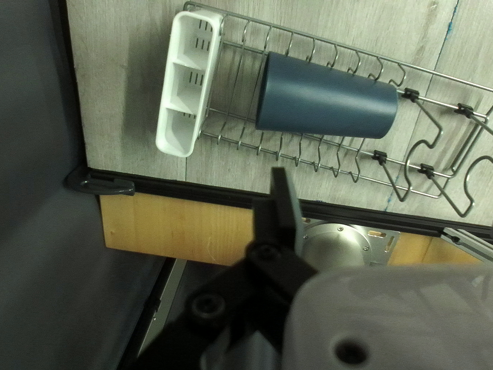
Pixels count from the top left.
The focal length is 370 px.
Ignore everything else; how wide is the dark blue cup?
~72 mm
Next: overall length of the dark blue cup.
~153 mm
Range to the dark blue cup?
~398 mm
